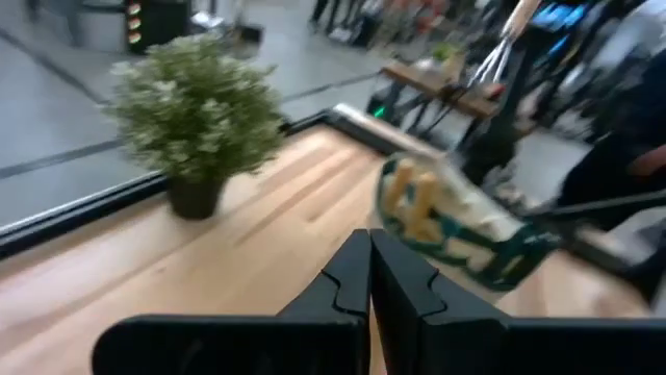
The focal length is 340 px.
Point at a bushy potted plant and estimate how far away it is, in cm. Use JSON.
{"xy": [195, 109], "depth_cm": 33.3}
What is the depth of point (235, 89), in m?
0.346
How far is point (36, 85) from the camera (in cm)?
225.5
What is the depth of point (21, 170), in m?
1.627
